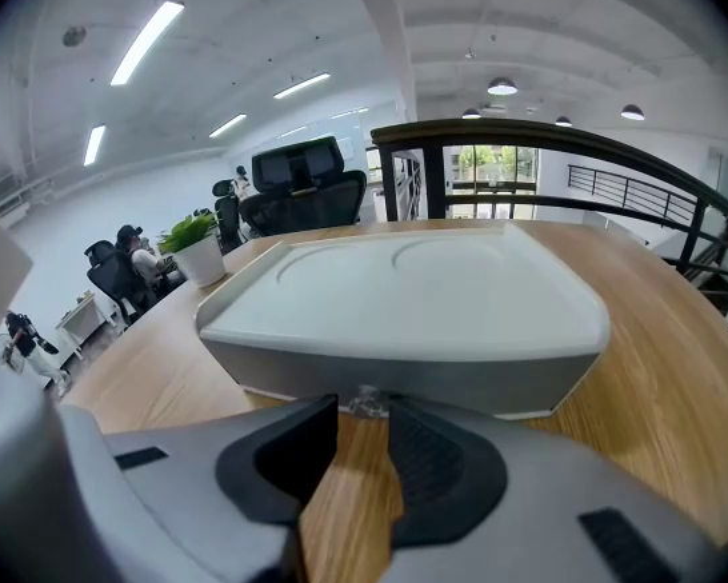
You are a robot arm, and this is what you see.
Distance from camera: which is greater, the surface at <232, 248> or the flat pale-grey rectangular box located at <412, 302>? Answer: The surface at <232, 248>
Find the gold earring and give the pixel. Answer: I can't answer that: there isn't a gold earring in the photo.
